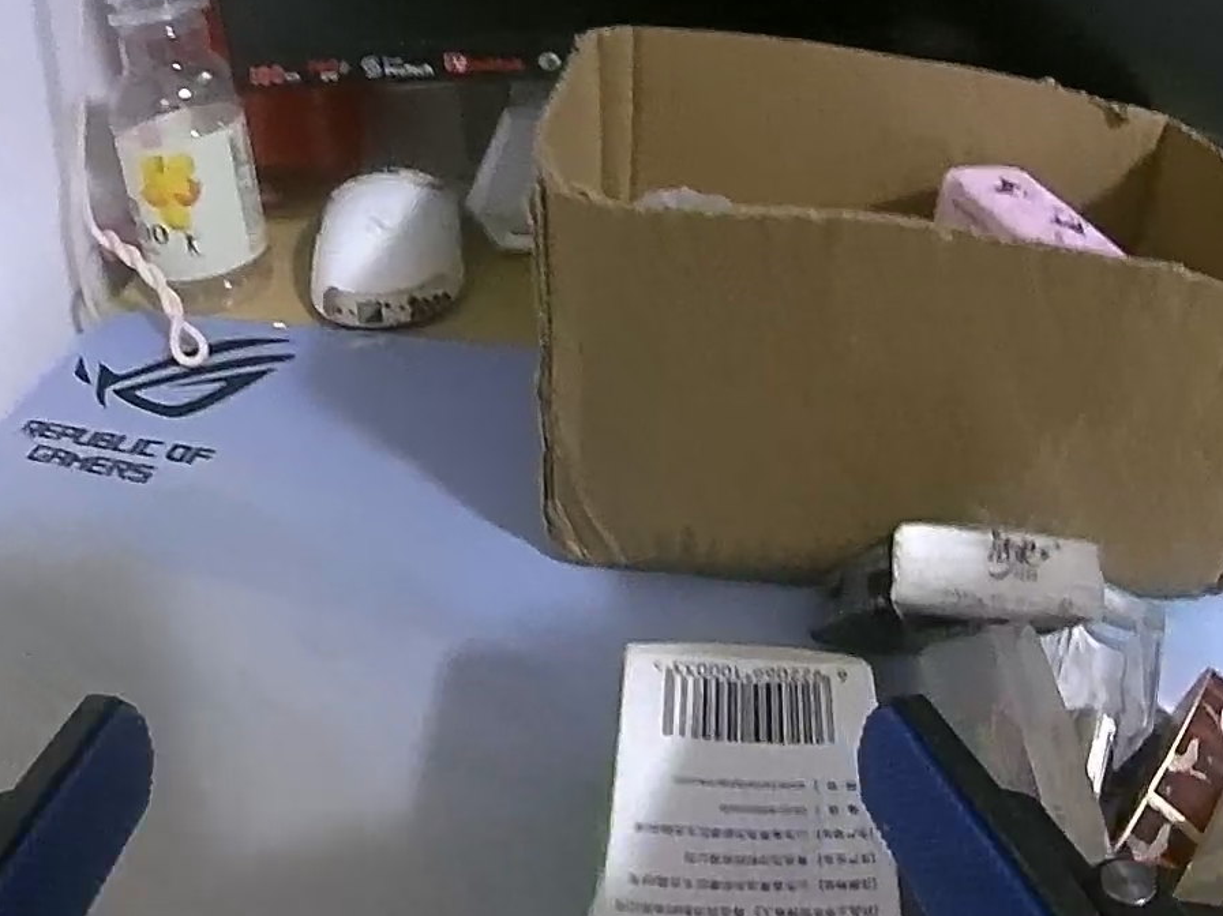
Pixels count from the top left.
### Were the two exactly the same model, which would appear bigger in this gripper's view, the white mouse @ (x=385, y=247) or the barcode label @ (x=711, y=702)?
the barcode label

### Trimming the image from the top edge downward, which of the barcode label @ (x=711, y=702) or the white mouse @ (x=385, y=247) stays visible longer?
the barcode label

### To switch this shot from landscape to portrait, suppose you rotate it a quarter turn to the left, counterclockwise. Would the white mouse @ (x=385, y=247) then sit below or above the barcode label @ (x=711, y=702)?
below

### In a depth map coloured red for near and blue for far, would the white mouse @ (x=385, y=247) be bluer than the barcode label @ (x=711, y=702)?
yes

